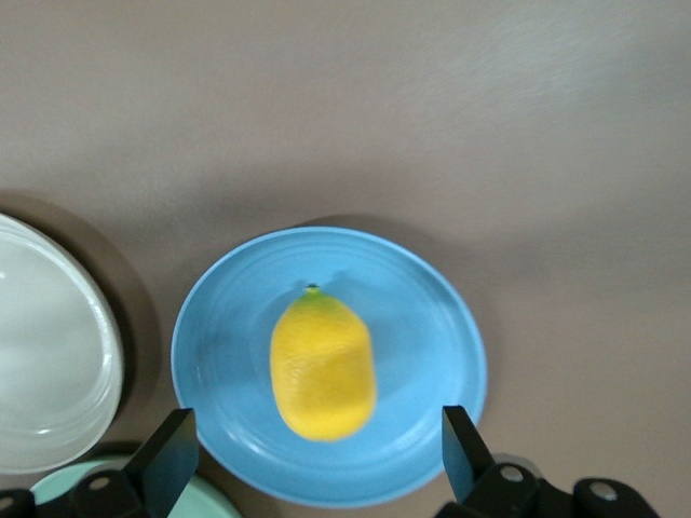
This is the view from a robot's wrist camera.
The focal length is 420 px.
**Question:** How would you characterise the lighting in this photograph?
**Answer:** Soft and somewhat dim, with diffuse shadows

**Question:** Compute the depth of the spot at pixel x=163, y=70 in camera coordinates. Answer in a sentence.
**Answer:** The range from the camera to the spot at pixel x=163, y=70 is 24.8 centimeters.

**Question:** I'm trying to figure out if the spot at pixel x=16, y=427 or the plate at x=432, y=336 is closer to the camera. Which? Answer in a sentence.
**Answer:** Of the spot at pixel x=16, y=427 and the plate at x=432, y=336, nearest the camera position is the plate at x=432, y=336.

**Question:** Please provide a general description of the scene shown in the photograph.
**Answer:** A yellow lemon with a greenish tip rests on a round blue plate, which sits on a plain greyish-beige surface. A white dish is partly visible at the left, and a pale green dish is partly visible at the lower left. Two black gripper fingers extend into view from the bottom of the frame.

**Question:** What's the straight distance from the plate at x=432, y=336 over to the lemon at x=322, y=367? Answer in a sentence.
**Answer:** The straight-line distance between the plate at x=432, y=336 and the lemon at x=322, y=367 is 8.3 centimeters.

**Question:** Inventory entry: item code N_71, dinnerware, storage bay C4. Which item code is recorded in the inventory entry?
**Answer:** The recorded item code is N_71.

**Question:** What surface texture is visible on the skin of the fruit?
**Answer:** Slightly dimpled

